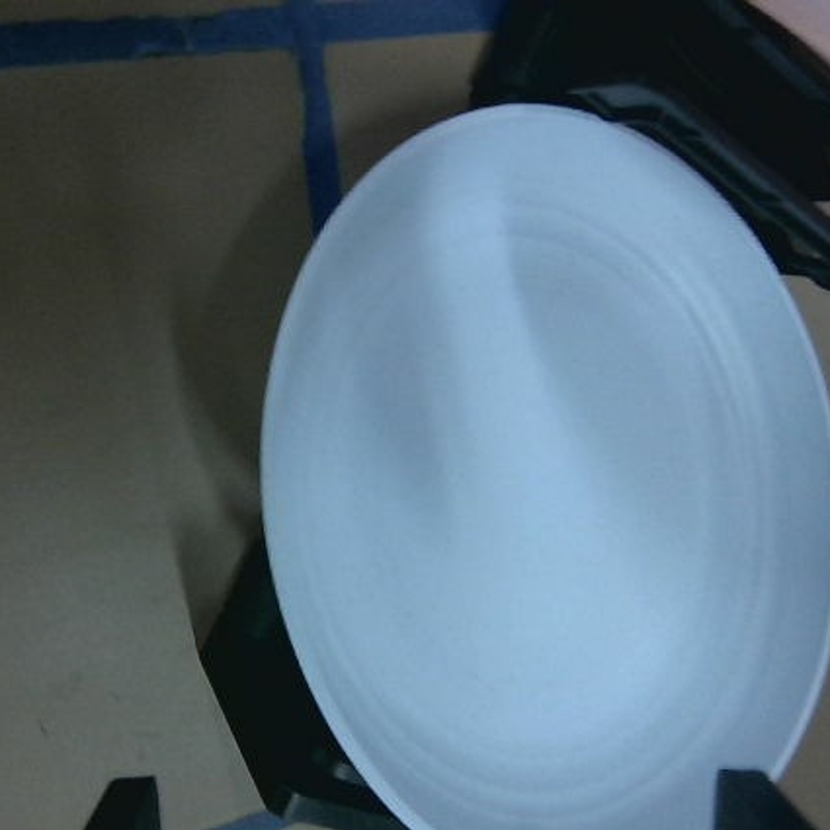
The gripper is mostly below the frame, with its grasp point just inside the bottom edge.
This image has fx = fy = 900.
The move that takes the tool tip to the plate @ (555,489), in its own frame, is 0.047 meters to the right, 0.040 meters up and 0.118 meters forward.
